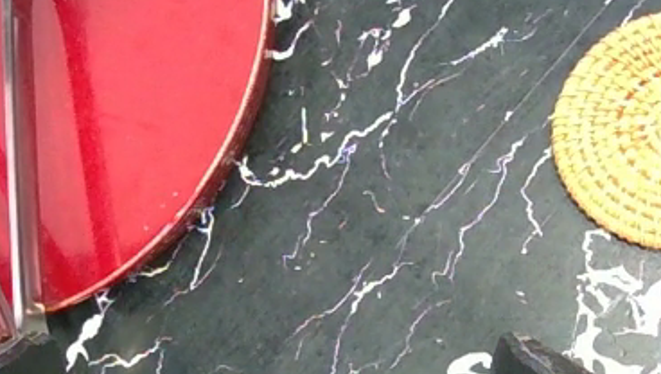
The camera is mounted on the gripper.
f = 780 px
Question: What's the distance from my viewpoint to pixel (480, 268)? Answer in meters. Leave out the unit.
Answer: 0.328

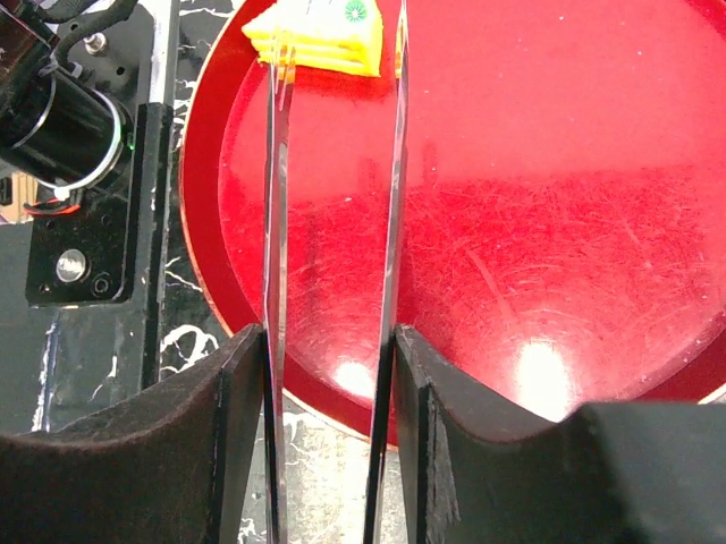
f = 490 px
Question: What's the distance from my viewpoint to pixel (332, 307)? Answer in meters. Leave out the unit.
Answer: 0.251

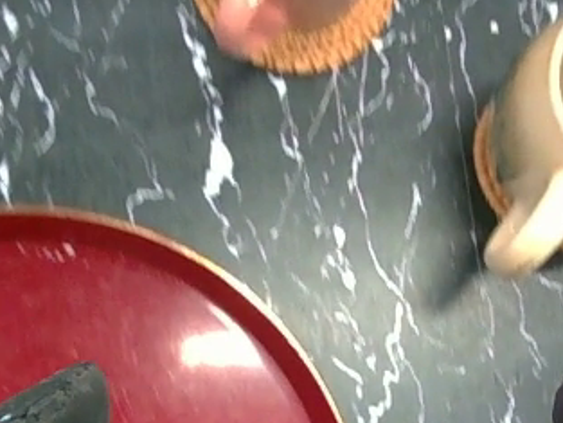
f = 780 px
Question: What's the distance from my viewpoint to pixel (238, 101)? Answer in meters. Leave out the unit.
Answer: 0.402

